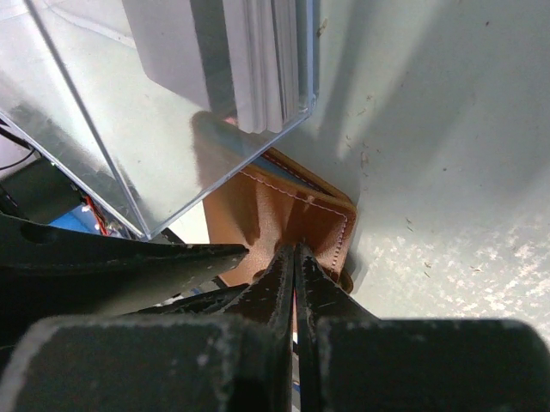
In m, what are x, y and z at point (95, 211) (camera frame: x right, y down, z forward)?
(-0.199, 0.006, 0.423)

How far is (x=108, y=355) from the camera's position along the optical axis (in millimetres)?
33

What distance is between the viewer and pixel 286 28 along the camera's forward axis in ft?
0.298

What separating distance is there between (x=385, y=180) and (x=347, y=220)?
0.023m

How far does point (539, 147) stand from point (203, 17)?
0.281 ft

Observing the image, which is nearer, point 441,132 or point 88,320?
point 88,320

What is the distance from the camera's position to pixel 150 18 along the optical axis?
11.3cm

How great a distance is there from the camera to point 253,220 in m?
0.159

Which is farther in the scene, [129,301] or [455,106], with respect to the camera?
[129,301]

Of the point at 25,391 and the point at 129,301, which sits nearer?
the point at 25,391

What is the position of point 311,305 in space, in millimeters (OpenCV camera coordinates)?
(8, 23, 84)

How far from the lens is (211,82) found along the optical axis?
4.36 inches

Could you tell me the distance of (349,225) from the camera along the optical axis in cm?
13.0

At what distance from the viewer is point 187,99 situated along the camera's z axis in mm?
126

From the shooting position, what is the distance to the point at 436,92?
84 mm

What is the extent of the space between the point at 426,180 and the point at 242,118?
0.056m

